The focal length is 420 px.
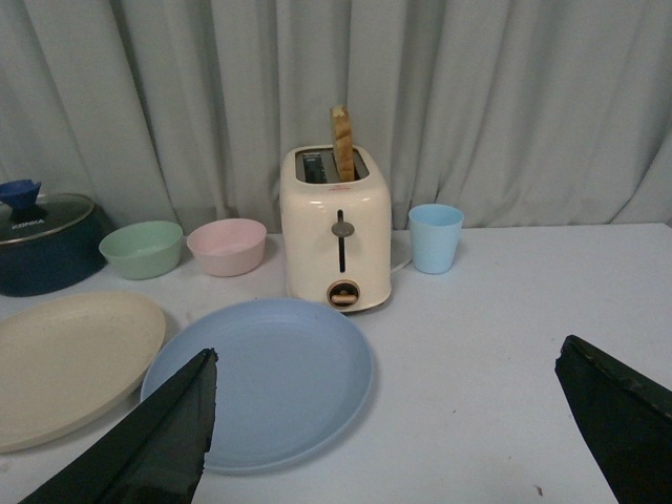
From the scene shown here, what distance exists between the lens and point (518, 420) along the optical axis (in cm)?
39.3

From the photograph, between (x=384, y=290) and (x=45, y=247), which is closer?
(x=384, y=290)

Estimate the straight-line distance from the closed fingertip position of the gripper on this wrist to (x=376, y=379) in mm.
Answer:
356

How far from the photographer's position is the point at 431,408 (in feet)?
1.333

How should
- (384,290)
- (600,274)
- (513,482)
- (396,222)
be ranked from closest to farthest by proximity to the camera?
1. (513,482)
2. (384,290)
3. (600,274)
4. (396,222)

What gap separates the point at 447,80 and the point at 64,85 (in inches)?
20.55

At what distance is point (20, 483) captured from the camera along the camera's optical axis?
13.77 inches

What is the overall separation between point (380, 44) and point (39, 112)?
0.490 metres

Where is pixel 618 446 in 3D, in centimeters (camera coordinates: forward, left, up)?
(8.1, -5.5, -3.7)

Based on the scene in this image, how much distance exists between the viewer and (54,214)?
1.978 feet

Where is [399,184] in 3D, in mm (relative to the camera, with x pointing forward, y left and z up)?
(669, -101, 116)

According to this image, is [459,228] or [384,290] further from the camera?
[459,228]

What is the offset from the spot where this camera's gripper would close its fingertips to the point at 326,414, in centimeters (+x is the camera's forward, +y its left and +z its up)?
(29.4, 1.8, -12.6)

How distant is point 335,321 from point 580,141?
18.83 inches

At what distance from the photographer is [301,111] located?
0.610 metres

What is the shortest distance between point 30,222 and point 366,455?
54.7cm

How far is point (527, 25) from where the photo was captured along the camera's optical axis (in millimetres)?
548

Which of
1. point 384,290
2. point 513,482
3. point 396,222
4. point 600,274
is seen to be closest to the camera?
point 513,482

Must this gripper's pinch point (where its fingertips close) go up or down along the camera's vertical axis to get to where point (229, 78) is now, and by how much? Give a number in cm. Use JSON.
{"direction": "up", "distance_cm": 26.5}

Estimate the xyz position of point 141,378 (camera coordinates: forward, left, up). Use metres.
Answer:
(0.415, 0.195, -0.122)

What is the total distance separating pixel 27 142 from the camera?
622 millimetres

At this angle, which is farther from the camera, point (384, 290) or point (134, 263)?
point (134, 263)

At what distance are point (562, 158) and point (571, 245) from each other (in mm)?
141

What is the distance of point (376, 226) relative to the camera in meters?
0.475

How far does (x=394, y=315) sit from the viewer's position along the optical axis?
531 mm

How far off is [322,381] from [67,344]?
310mm

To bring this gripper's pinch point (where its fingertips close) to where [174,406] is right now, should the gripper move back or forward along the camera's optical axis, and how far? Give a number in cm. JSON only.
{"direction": "back", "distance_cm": 2.2}
